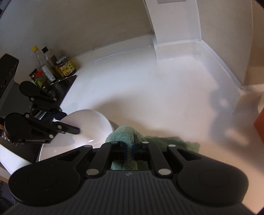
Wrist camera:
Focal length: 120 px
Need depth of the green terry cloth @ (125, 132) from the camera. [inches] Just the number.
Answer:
4.7
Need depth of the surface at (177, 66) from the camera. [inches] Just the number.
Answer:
13.0
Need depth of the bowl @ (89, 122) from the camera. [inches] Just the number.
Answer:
8.8
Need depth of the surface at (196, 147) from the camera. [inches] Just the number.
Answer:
7.0
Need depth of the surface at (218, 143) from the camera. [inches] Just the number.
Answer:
6.5
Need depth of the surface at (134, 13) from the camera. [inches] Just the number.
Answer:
15.2
